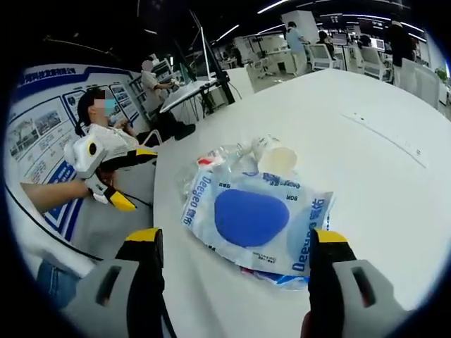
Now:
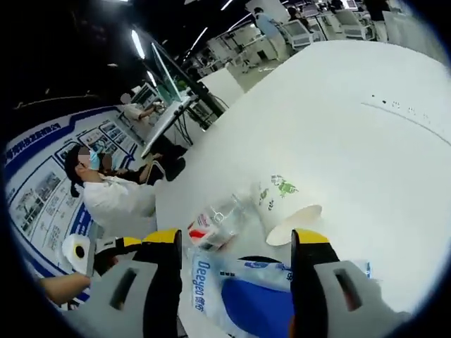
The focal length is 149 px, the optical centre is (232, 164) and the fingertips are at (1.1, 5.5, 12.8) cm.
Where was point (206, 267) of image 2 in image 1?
[207, 181]
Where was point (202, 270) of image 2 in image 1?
[204, 183]
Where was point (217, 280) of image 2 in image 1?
[214, 191]
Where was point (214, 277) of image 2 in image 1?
[212, 189]
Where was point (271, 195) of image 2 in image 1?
[266, 140]
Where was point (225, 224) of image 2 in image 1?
[228, 159]
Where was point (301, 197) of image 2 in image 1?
[284, 145]
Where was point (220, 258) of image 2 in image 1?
[221, 175]
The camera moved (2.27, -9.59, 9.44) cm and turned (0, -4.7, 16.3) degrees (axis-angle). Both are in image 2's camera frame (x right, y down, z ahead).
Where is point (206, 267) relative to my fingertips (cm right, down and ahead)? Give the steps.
Match in image 1: (207, 181)
Lens distortion: too large to triangulate
Estimated depth ≈ 15.8 cm
Right of the camera ≈ -3.5 cm
Down from the camera ≈ 13.3 cm
Offset = (right, down, depth) - fingertips = (-3.5, 13.3, 15.8) - (1.1, 5.5, 12.8) = (-4.6, 7.8, 3.0) cm
Between the fingers? no
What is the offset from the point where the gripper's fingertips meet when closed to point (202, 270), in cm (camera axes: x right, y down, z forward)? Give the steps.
Match in image 1: (204, 183)
Lens distortion: too large to triangulate
Estimated depth ≈ 15.6 cm
Right of the camera ≈ -3.9 cm
Down from the camera ≈ 13.7 cm
Offset = (right, down, depth) - fingertips = (-3.9, 13.7, 15.6) - (1.1, 5.5, 12.8) = (-5.0, 8.2, 2.8) cm
Between the fingers? no
